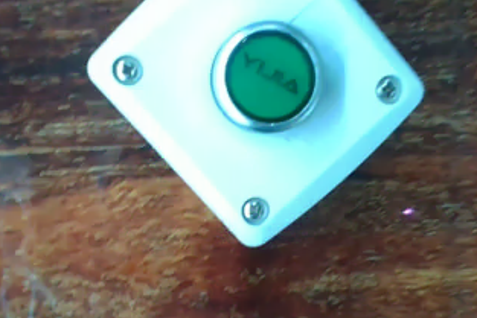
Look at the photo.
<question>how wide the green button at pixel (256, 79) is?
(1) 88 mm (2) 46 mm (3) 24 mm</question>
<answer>3</answer>
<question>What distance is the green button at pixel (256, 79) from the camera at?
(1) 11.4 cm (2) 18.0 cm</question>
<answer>2</answer>
